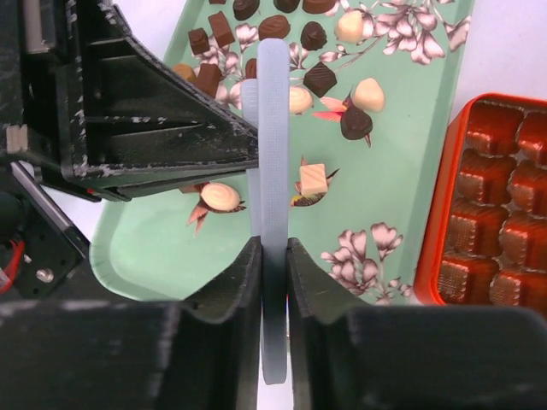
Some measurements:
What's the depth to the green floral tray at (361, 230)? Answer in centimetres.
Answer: About 31.6 centimetres
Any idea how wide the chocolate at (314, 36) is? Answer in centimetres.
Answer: About 2.6 centimetres
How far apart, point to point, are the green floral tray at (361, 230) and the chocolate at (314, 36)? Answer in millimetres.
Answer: About 210 millimetres
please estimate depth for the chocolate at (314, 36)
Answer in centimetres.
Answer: About 35.1 centimetres
